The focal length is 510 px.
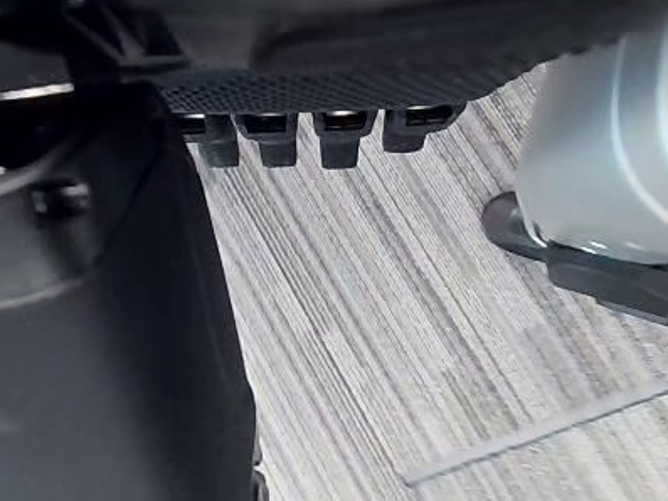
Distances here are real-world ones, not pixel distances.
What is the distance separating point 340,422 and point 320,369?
7.3 cm

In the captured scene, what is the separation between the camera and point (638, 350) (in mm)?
536

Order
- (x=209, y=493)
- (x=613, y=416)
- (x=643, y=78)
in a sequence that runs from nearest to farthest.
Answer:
(x=209, y=493) < (x=643, y=78) < (x=613, y=416)

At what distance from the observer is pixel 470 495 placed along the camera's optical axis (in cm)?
62.0

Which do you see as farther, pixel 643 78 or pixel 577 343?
pixel 577 343

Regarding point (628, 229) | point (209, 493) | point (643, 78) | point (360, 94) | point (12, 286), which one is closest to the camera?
point (12, 286)

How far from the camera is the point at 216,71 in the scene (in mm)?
62

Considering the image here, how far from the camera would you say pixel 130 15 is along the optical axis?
0.157 feet

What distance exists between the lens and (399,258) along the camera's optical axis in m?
0.61

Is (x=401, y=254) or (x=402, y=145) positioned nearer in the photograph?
(x=402, y=145)

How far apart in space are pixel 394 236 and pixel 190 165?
55.3 centimetres

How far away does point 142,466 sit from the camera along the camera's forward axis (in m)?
0.05

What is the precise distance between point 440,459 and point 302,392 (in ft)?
0.62

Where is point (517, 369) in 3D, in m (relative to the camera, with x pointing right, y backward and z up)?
(0.199, -0.582, -0.129)

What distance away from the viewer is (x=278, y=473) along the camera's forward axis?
721 mm

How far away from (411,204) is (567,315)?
0.20 meters

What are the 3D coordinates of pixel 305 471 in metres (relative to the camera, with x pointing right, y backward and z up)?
(-0.040, -0.704, -0.301)

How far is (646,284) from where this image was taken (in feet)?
0.87

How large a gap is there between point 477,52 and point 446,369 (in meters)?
0.58

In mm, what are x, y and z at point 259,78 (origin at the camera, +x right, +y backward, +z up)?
(-10, -69, 24)

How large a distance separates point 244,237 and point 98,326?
0.66 m

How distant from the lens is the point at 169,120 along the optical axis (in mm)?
61
